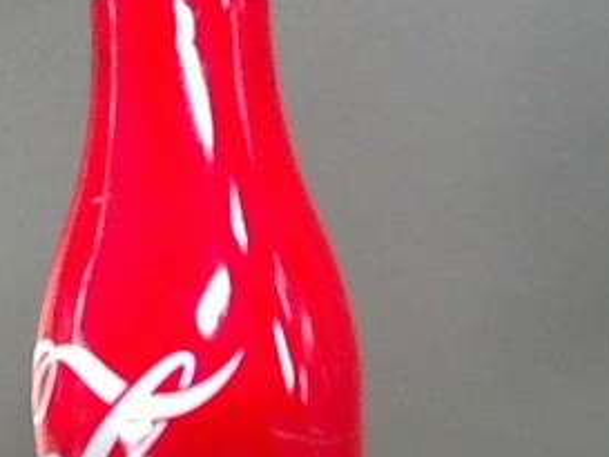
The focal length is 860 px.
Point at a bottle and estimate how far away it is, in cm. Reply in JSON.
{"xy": [195, 357], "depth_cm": 11.1}
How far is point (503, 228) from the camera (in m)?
0.394
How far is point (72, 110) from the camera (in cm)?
37.4
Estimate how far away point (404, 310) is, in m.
0.399
